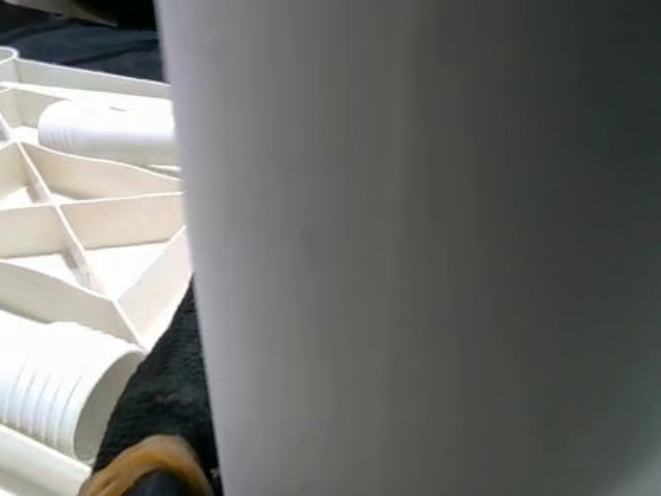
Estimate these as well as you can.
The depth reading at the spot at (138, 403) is 6.7 centimetres.
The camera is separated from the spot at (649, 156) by 4.3 centimetres.
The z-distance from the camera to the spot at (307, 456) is 6.3 centimetres.
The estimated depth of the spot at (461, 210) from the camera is 4.6 centimetres.
